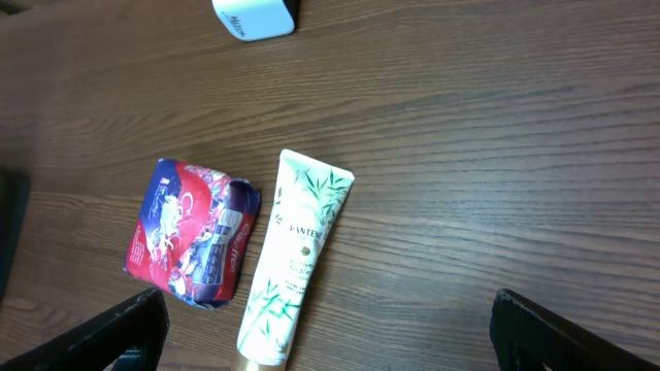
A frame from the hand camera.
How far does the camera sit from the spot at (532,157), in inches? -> 11.0 in
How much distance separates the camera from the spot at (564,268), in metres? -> 0.254 m
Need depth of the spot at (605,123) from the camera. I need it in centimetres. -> 26.4 cm
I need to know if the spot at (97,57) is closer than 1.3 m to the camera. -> Yes
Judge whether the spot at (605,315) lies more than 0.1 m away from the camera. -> Yes
